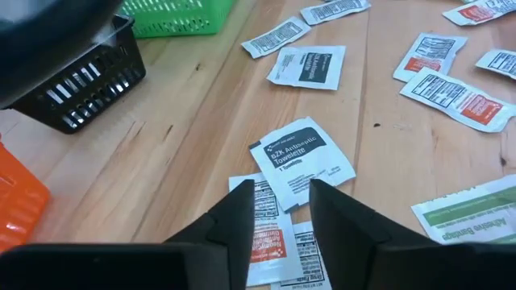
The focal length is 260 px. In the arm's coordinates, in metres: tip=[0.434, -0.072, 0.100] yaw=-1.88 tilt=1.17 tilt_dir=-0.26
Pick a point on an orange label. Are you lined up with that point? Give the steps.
Orange label: pixel (269, 250)
Going straight down, the gripper lands at: (287, 241)
Error right in the image ≈ -0.010 m
Error up in the image ≈ -0.003 m
Image right, in the arm's axes = (cos(yaw), sin(yaw)) = (cos(-1.88), sin(-1.88)) = (-0.304, -0.953)
Image up, in the arm's axes = (-sin(yaw), cos(yaw)) = (0.953, -0.304)
Move = error right × image right + error up × image up = -0.010 × (-0.304, -0.953) + (-0.003) × (0.953, -0.304) = (0.000, 0.010) m
Target = tip + move = (0.434, -0.072) + (0.000, 0.010) = (0.434, -0.062) m
Distance to move = √(0.000² + 0.010²) = 0.010 m
Lined up (within 0.02 m)? 0.010 < 0.02, so yes
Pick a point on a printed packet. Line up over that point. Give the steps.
Printed packet: pixel (432, 52)
Going straight down, the gripper lands at: (287, 241)
Error right in the image ≈ 0.122 m
Error up in the image ≈ 0.129 m
Image right, in the arm's axes = (cos(yaw), sin(yaw)) = (cos(-1.88), sin(-1.88)) = (-0.304, -0.953)
Image up, in the arm's axes = (-sin(yaw), cos(yaw)) = (0.953, -0.304)
Move = error right × image right + error up × image up = 0.122 × (-0.304, -0.953) + 0.129 × (0.953, -0.304) = (0.086, -0.155) m
Target = tip + move = (0.434, -0.072) + (0.086, -0.155) = (0.520, -0.227) m
Distance to move = √(0.086² + (-0.155)²) = 0.177 m
Already lined up (within 0.02 m)? 0.177 ≥ 0.02, so no
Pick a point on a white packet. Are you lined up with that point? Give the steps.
White packet: pixel (482, 112)
Going straight down, the gripper lands at: (287, 241)
Error right in the image ≈ 0.127 m
Error up in the image ≈ 0.066 m
Image right, in the arm's axes = (cos(yaw), sin(yaw)) = (cos(-1.88), sin(-1.88)) = (-0.304, -0.953)
Image up, in the arm's axes = (-sin(yaw), cos(yaw)) = (0.953, -0.304)
Move = error right × image right + error up × image up = 0.127 × (-0.304, -0.953) + 0.066 × (0.953, -0.304) = (0.024, -0.141) m
Target = tip + move = (0.434, -0.072) + (0.024, -0.141) = (0.458, -0.213) m
Distance to move = √(0.024² + (-0.141)²) = 0.143 m
Lined up (within 0.02 m)? 0.143 ≥ 0.02, so no
